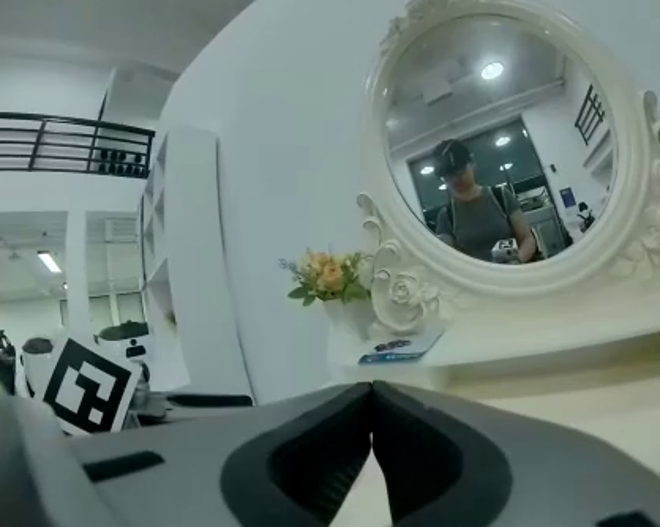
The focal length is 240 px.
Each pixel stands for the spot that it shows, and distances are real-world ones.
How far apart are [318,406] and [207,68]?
2.208 meters

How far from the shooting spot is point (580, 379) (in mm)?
207

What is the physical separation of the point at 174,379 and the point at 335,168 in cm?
105.6

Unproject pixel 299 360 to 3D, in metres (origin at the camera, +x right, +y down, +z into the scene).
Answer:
(-0.103, 0.306, 0.729)

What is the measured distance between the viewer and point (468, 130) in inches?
15.08

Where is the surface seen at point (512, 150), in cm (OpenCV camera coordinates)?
(32.5, -21.3, 33.3)

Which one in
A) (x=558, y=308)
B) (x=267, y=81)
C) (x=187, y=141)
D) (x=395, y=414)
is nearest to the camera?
(x=395, y=414)

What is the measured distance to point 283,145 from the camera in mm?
739

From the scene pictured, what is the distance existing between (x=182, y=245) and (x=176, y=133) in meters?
0.544

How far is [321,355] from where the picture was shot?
25.91 inches

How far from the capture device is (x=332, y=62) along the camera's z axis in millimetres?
587

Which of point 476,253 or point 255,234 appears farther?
point 255,234

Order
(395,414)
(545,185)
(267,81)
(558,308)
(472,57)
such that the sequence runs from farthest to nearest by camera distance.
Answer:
(267,81) → (472,57) → (545,185) → (558,308) → (395,414)

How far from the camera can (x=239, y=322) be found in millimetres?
990

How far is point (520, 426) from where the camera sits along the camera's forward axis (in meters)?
0.051

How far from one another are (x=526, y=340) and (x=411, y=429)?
29.1 centimetres

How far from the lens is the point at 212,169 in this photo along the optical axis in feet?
3.529

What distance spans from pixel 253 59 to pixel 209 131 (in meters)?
0.411

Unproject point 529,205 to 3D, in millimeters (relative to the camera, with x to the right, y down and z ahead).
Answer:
(341, -104, 318)

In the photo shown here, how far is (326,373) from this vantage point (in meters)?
0.648

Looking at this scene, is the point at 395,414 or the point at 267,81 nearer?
the point at 395,414

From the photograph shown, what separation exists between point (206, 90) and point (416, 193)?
171.2 centimetres
